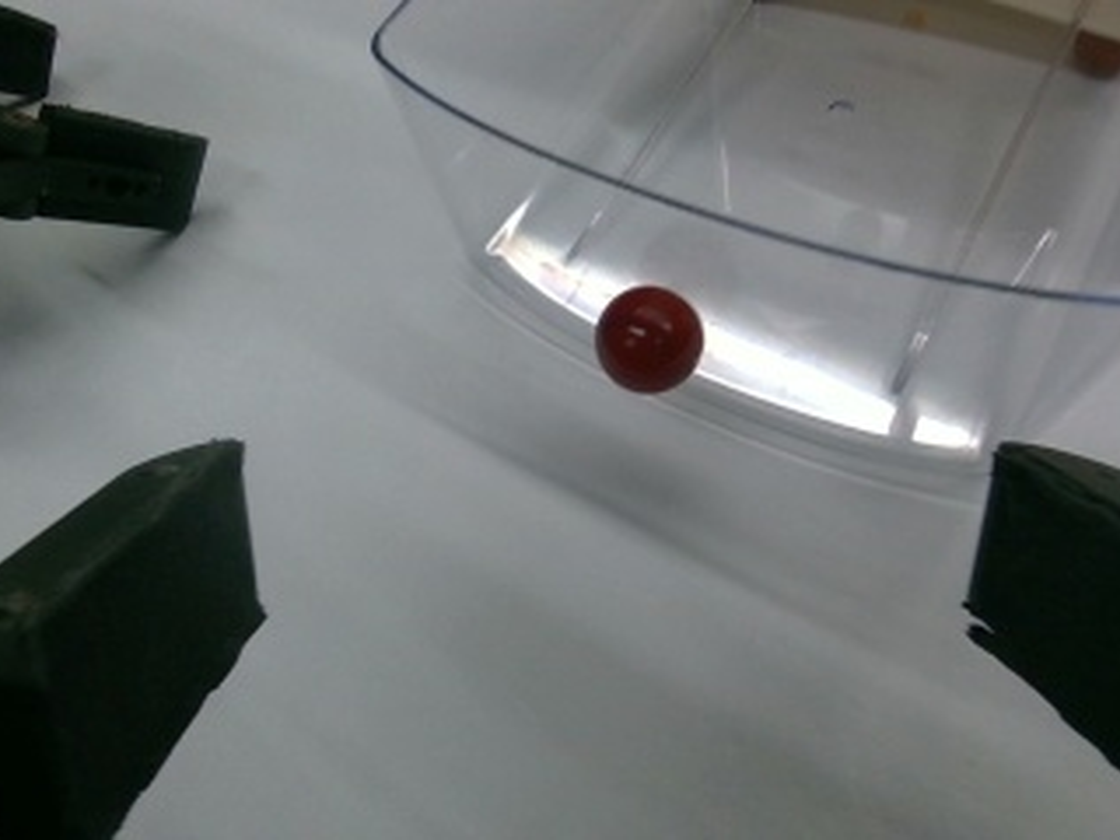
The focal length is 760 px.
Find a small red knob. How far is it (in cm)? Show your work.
Position in the image: (649, 330)
Edge pixels: (596, 339), (701, 339)
Span in pixels = 701 - 596 = 105 px
Real span ≈ 1.6 cm
Depth = focal length × real span / span in pixels = 760 × 1.6 / 105 = 11.6 cm
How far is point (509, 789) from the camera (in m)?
0.12
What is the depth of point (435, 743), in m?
0.12
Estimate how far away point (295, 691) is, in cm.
13.1
